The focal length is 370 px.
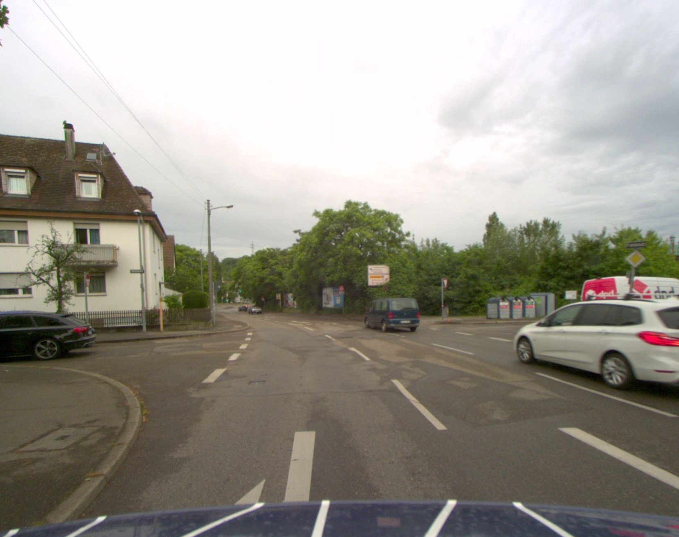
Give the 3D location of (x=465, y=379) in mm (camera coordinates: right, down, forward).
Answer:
(2766, 2448, 8062)

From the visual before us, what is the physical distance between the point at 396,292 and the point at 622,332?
1027 inches

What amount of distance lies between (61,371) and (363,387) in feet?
27.7

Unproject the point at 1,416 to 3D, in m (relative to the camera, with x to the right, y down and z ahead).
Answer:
(-4.98, 2.17, 5.12)

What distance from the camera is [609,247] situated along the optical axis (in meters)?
32.2

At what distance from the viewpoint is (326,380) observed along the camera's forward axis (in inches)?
322

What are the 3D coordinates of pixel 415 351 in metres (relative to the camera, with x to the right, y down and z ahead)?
(2.62, 2.88, 12.70)

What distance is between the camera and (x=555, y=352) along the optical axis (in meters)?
8.14

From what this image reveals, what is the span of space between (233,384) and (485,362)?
689 cm

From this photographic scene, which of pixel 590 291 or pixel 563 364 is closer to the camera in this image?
pixel 563 364

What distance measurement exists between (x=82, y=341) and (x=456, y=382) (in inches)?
445

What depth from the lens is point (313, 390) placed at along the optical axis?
7174 mm

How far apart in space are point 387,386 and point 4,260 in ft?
76.5

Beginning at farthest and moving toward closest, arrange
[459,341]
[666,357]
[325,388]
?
[459,341] > [325,388] > [666,357]

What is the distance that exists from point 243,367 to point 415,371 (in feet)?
15.1

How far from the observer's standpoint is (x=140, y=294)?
22381mm

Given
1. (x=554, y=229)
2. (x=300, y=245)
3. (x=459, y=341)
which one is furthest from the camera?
(x=300, y=245)

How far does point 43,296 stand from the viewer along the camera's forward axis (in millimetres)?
20567

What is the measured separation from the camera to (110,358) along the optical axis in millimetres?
11598

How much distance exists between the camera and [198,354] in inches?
486

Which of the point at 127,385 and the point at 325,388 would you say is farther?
the point at 127,385

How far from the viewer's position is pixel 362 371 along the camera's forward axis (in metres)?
8.93

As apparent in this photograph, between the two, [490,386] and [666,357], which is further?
[490,386]
